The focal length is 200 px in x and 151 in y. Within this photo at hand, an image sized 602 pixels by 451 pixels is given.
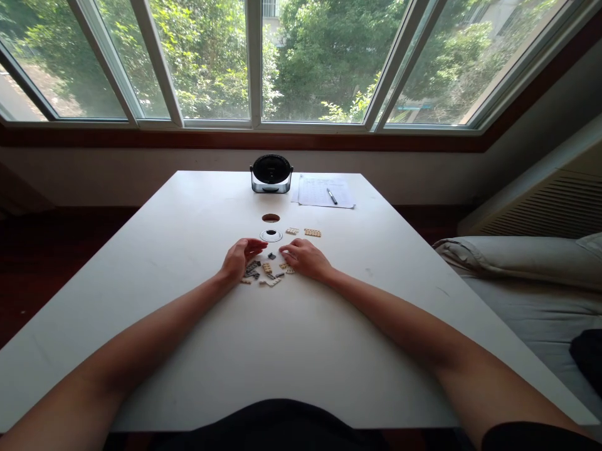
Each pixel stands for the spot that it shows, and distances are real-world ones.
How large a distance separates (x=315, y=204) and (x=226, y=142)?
0.996m

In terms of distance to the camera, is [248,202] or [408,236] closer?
[408,236]

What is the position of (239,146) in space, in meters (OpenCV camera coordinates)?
(-0.441, -0.746, 1.333)

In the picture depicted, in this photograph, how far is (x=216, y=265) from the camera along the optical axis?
48.0cm

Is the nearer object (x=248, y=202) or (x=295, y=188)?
(x=248, y=202)

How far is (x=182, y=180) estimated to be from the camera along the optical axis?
0.820 metres

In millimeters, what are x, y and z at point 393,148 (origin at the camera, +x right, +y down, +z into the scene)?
(660, -749, 1553)

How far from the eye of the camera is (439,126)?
1491 mm

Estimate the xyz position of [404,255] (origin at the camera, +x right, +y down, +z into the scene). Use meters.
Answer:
(0.275, 0.107, 0.586)

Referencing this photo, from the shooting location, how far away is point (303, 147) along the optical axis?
1424 mm

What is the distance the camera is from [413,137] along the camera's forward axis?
147.6 centimetres

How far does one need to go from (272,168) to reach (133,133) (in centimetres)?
113.3

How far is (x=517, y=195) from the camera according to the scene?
1603 millimetres

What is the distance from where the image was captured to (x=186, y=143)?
4.019 feet

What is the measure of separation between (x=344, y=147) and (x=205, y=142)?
0.984 m

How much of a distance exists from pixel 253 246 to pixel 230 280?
4.85 inches

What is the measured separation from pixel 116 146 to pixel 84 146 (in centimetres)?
21.4

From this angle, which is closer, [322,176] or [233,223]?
[233,223]

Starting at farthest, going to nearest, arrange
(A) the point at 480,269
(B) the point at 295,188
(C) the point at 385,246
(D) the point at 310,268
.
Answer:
1. (A) the point at 480,269
2. (B) the point at 295,188
3. (C) the point at 385,246
4. (D) the point at 310,268

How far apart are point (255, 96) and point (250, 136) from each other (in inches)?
11.24

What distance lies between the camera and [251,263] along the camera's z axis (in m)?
0.477

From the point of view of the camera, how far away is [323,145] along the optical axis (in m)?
1.420

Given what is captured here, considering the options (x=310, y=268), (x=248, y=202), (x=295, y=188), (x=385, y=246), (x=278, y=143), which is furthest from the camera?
(x=278, y=143)
